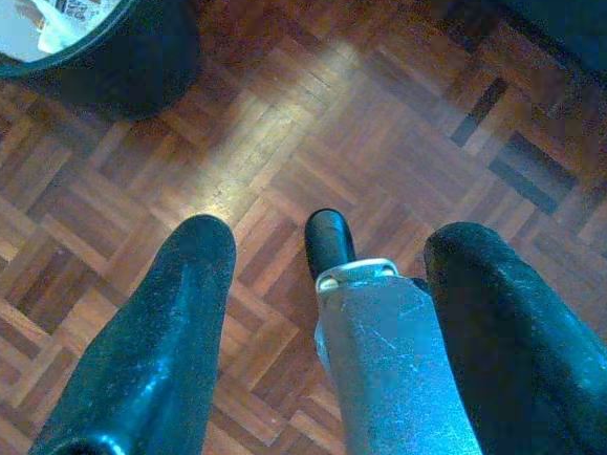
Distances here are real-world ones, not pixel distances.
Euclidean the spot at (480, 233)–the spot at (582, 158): 701mm
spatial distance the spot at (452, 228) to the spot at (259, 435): 651mm
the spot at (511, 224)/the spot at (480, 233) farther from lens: the spot at (511, 224)
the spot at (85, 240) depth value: 652mm
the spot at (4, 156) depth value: 651mm
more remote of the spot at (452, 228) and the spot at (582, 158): the spot at (582, 158)
